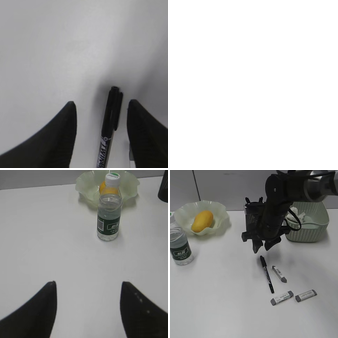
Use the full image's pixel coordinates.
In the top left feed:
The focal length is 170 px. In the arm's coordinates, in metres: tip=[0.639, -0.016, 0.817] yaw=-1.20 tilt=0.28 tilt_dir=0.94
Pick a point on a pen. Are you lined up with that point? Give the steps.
Pen: pixel (110, 122)
Going straight down, the gripper lands at: (107, 98)
Error right in the picture: about 0.003 m
Error up in the picture: about -0.023 m
Picture right, in the arm's axes = (cos(yaw), sin(yaw)) = (cos(-1.20), sin(-1.20)) = (0.362, -0.932)
Picture up, in the arm's axes = (-sin(yaw), cos(yaw)) = (0.932, 0.362)
Move = error right * picture right + error up * picture up = 0.003 * (0.362, -0.932) + (-0.023) * (0.932, 0.362) = (-0.020, -0.011) m
Goal = tip + move = (0.639, -0.016) + (-0.020, -0.011) = (0.619, -0.027) m
Distance to move = sqrt((-0.020)^2 + (-0.011)^2) = 0.023 m
Lined up (within 0.02 m)? 0.023 >= 0.02, so no
